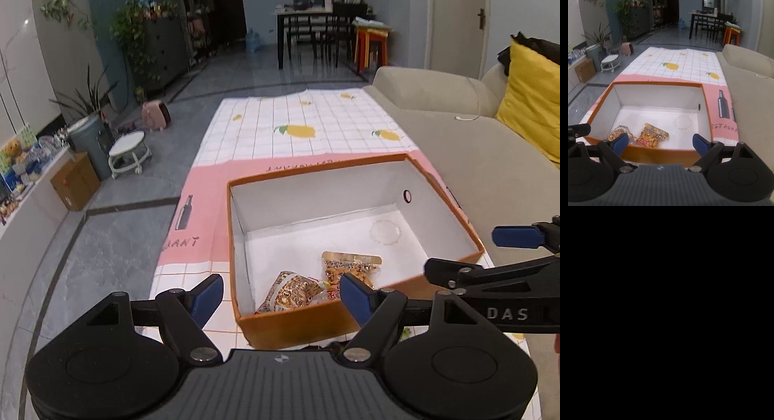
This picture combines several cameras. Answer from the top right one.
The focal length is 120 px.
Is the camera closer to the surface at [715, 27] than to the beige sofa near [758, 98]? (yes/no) no
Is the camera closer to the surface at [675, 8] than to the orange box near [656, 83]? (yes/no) no
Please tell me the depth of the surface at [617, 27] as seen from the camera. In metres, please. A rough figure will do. roughly 2.16 m
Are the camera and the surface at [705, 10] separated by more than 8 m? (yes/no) no
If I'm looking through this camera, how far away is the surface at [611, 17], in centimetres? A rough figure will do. roughly 185 cm
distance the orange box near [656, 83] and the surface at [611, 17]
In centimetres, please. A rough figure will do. roughly 266 cm
